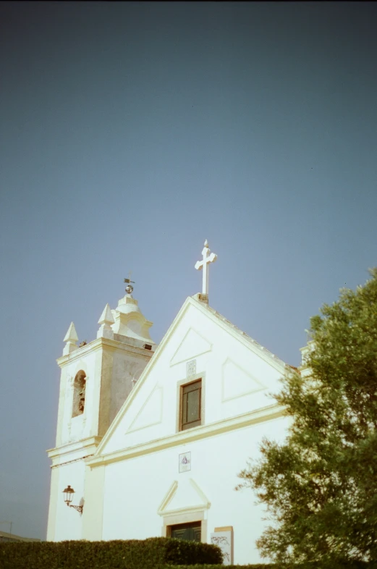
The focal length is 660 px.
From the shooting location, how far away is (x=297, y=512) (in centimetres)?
1127

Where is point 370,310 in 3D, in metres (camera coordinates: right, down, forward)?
(3.37, 0.48, 12.16)

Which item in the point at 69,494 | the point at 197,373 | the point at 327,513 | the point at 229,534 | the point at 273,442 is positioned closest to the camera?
the point at 327,513

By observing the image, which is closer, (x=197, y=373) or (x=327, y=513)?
(x=327, y=513)

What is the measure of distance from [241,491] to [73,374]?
11431 mm

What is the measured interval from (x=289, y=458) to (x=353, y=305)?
126 inches

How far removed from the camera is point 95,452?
920 inches

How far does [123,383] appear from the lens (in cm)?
2545

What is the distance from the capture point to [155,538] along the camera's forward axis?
47.9ft

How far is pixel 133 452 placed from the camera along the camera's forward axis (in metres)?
20.9

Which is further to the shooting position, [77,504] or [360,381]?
[77,504]

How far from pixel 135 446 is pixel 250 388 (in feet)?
16.3

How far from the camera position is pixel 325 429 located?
11812 mm

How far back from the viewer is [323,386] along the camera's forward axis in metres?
12.1

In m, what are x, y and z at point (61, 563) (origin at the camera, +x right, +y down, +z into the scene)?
(-3.13, 6.89, 16.20)

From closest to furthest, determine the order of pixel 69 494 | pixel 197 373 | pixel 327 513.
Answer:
pixel 327 513 → pixel 197 373 → pixel 69 494

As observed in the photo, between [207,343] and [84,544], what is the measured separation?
6906 mm

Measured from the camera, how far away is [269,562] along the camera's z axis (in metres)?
14.4

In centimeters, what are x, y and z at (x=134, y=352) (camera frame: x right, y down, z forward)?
(-214, 274, 2625)

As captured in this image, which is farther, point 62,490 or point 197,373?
point 62,490

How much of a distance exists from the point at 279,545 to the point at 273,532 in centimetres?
31

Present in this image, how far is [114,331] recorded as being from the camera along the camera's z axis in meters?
27.0

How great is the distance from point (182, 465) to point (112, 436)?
413 centimetres
